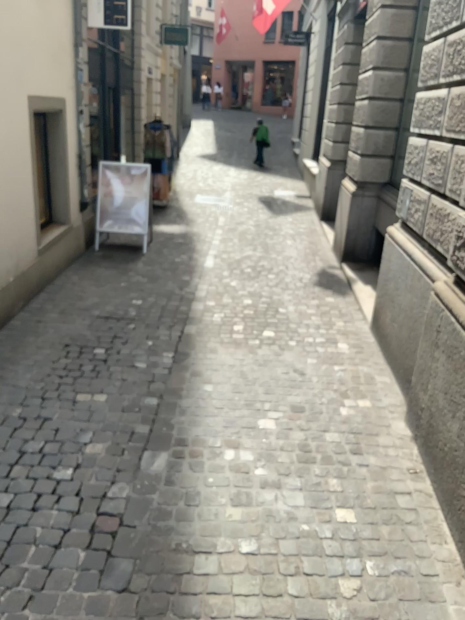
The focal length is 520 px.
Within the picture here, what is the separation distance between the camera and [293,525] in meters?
2.27

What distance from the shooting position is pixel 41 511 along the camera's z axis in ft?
7.48

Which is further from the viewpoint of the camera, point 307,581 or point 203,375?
point 203,375

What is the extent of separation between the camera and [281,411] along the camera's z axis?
3.20m

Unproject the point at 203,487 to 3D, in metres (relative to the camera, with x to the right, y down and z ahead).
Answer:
(-0.13, 0.87, 2.49)

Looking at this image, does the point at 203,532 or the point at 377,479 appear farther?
the point at 377,479

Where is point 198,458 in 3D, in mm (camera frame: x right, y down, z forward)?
(-171, 799, 2707)

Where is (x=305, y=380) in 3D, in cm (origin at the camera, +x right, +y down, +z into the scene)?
(51, 53, 360)

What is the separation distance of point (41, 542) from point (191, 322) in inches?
101

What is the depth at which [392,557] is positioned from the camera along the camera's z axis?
2.13 meters

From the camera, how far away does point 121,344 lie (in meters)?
4.00

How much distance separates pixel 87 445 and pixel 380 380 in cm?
201

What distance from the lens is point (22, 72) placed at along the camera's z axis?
4.33 metres

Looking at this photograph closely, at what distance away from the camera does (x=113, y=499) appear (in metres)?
2.38

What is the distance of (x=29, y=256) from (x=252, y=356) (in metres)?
2.22

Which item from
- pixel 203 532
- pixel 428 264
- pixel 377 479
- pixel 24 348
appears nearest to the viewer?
pixel 203 532

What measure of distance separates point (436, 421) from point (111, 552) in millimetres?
1705

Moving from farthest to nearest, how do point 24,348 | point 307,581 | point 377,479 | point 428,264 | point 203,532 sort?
1. point 24,348
2. point 428,264
3. point 377,479
4. point 203,532
5. point 307,581

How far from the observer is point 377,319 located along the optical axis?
4445 mm

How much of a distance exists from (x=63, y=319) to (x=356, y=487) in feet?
9.33

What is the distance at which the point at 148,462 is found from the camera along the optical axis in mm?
2645

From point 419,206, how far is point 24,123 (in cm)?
324

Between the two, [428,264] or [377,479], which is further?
[428,264]
